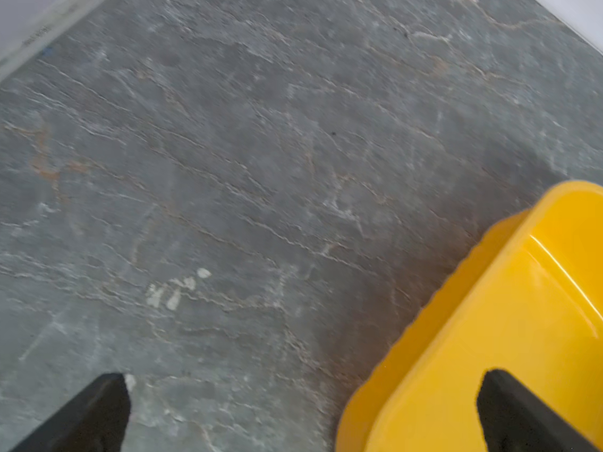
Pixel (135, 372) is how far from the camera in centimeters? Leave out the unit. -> 19.9
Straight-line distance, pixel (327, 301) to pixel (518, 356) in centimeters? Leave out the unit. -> 14.1
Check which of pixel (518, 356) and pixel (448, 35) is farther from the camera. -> pixel (448, 35)
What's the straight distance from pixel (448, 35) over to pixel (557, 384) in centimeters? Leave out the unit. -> 27.4
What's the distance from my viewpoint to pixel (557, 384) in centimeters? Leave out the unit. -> 26.2
